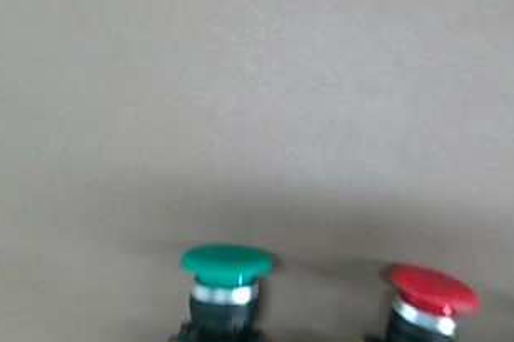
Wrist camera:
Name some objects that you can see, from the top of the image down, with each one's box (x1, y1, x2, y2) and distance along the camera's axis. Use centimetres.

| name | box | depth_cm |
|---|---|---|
| green push button switch | [180, 245, 272, 289] | 26.5 |
| red push button switch | [391, 265, 479, 319] | 26.8 |

